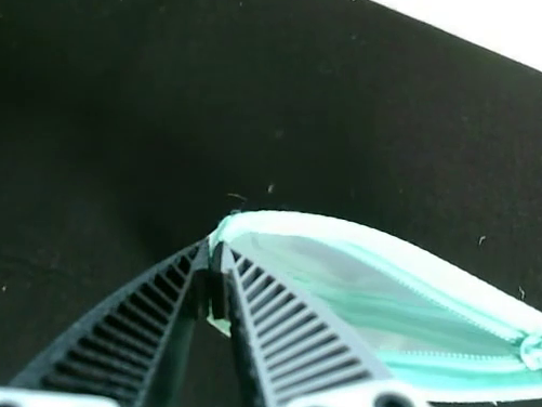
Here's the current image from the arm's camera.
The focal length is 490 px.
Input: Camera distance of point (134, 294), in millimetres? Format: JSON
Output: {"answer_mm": 111}
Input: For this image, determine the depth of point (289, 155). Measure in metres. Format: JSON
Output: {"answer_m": 0.28}
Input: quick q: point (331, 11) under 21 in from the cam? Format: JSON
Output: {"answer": true}
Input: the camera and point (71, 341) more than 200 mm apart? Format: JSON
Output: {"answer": false}
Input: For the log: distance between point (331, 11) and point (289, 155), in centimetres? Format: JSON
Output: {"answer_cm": 10}
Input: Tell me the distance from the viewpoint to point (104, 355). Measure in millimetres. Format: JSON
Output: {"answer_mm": 93}
